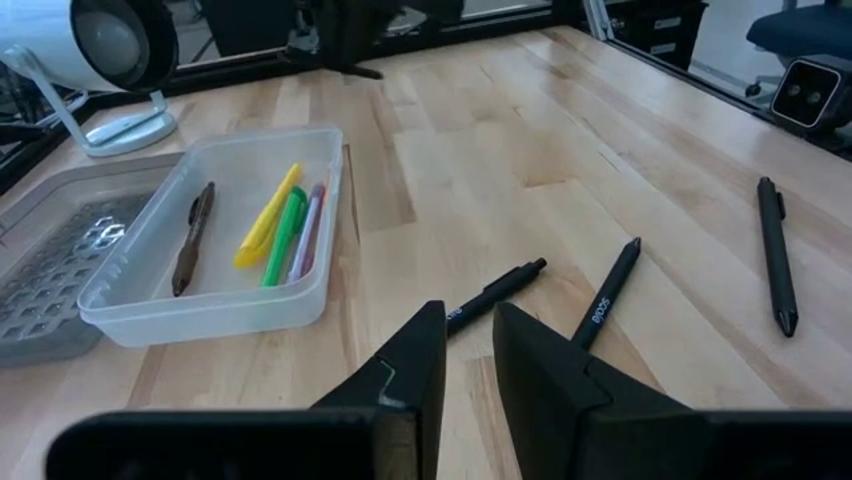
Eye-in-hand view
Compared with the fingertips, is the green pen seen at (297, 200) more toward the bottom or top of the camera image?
top
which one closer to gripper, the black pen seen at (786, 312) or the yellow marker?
black pen
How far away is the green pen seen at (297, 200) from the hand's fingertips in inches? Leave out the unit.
10.7
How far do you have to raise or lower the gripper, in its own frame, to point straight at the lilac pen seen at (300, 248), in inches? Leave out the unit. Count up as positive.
-2.1
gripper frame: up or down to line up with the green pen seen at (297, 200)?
down
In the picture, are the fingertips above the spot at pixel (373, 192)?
no
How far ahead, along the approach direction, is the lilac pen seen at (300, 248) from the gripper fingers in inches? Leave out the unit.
7.6
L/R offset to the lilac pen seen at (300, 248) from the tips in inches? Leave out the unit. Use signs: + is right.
-4.1
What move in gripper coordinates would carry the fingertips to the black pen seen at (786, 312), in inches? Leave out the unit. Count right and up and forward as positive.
(7.0, -2.2, 4.0)
